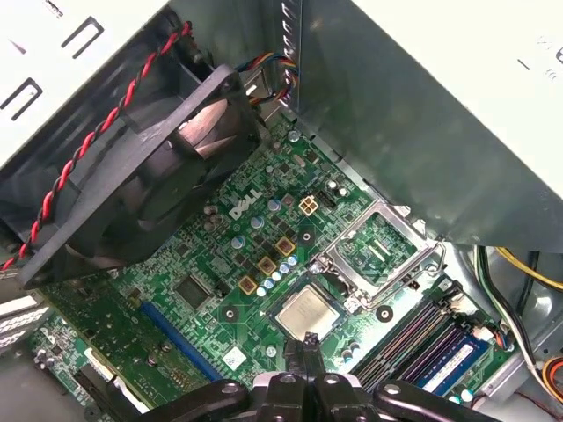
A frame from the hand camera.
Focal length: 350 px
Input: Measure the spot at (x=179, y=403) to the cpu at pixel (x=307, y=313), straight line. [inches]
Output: Roughly 5.9 inches
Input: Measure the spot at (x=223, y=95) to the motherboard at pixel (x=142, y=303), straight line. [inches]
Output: Roughly 7.1 inches
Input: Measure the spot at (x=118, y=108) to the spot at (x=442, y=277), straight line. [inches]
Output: Roughly 8.8 inches
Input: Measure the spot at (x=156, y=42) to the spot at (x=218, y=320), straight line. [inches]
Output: Roughly 7.4 inches
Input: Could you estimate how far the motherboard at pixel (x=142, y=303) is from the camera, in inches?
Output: Roughly 9.3 inches
